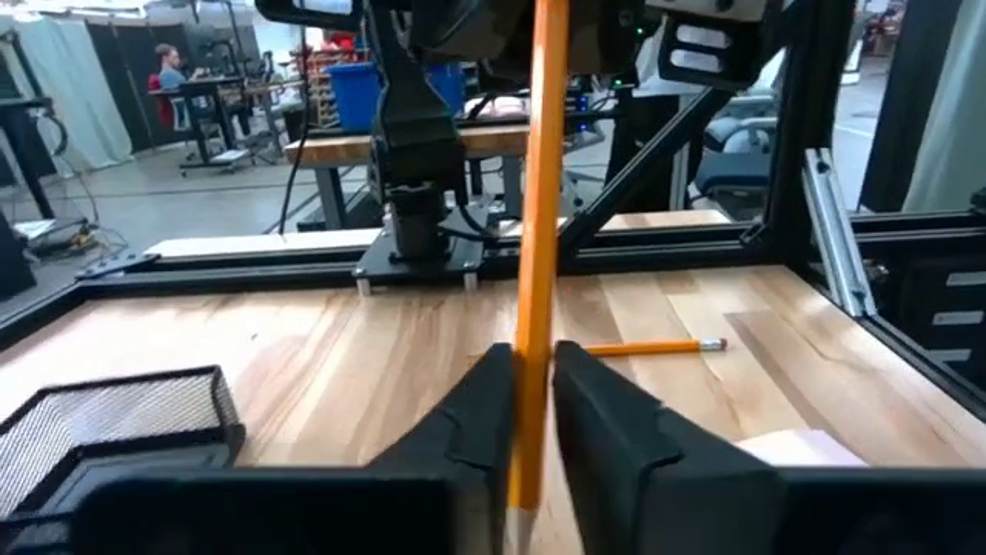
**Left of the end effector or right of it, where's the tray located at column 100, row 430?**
left

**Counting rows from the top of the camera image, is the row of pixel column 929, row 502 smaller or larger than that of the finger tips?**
Larger

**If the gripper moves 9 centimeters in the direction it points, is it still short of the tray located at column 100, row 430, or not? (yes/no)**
Yes

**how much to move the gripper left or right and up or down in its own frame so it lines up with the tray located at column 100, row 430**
Left by 24.9 centimeters, then down by 13.1 centimeters

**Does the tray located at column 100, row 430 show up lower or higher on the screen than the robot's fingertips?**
Lower

